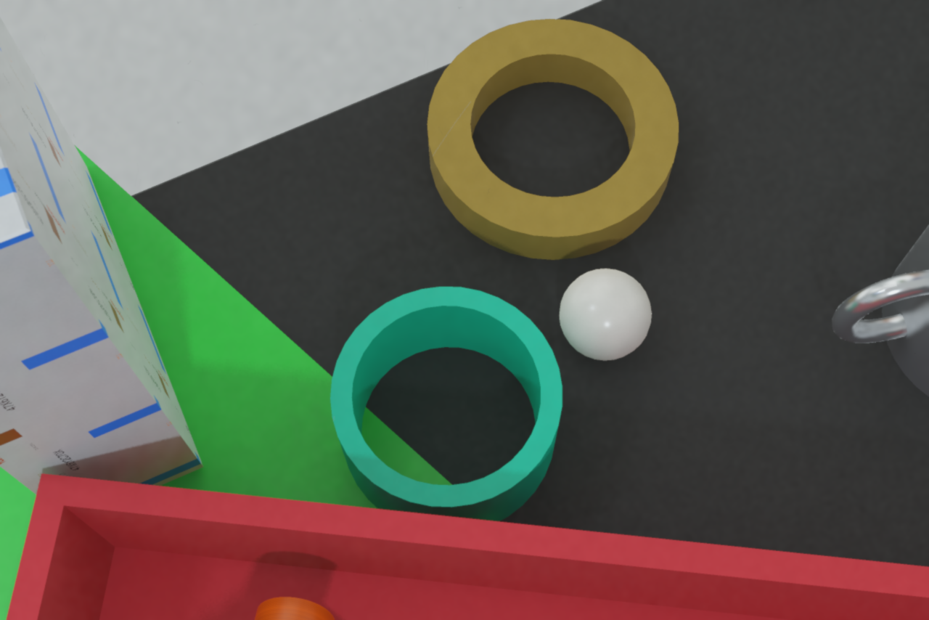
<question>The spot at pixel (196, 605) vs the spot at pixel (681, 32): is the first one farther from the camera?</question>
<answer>no</answer>
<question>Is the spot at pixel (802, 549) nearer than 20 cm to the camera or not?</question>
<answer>no</answer>
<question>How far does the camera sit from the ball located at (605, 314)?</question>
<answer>53 cm</answer>
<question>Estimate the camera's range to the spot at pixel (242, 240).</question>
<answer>59 cm</answer>
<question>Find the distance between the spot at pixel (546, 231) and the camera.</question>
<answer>57 cm</answer>
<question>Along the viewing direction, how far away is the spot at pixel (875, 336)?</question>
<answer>55 cm</answer>
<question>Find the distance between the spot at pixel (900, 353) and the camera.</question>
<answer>56 cm</answer>
